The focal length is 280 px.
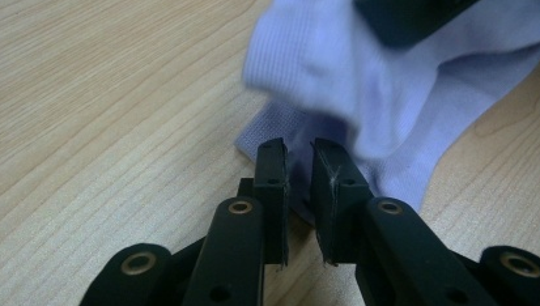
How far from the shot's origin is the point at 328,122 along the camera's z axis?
0.335 feet

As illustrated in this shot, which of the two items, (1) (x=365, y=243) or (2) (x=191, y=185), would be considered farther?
(2) (x=191, y=185)

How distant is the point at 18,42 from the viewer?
0.465ft

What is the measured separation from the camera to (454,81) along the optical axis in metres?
0.132

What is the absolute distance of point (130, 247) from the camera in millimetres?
60

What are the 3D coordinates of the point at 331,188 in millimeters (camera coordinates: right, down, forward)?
(16, 9, 74)

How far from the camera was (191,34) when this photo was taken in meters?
0.146

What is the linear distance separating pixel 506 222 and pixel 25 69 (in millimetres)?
220

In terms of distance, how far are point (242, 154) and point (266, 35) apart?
0.199 feet

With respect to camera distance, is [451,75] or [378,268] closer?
[378,268]

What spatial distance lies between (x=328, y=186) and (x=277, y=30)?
4.1cm

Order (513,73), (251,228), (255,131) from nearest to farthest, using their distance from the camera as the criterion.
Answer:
1. (251,228)
2. (255,131)
3. (513,73)

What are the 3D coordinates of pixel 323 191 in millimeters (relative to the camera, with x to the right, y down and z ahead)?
(15, 11, 80)

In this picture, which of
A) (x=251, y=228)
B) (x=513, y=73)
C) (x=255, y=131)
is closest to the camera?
(x=251, y=228)

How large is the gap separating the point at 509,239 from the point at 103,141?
0.544ft

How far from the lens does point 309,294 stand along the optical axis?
97 mm

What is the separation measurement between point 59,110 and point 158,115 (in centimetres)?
4.5

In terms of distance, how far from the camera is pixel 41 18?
0.149m

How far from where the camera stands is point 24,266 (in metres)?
0.100

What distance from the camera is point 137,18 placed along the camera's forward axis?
15.0cm

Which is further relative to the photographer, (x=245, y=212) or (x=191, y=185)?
(x=191, y=185)

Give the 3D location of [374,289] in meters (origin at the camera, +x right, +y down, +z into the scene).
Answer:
(0.024, 0.031, 0.063)
